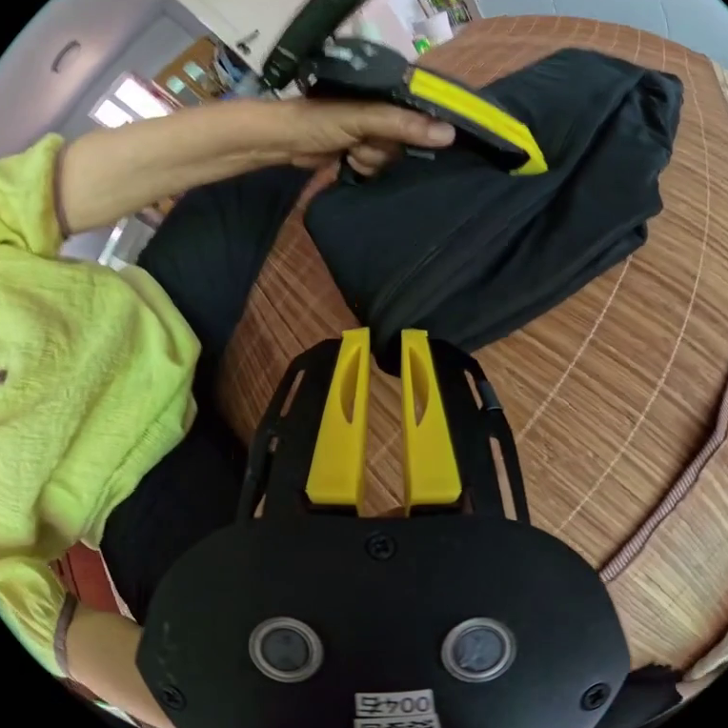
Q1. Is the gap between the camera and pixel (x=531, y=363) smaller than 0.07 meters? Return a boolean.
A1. false

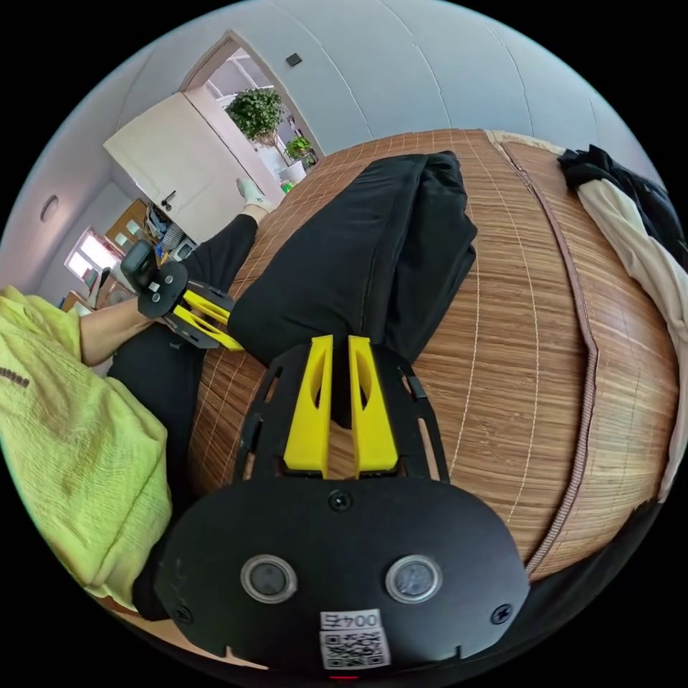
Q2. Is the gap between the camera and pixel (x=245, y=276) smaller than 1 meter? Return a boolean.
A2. true

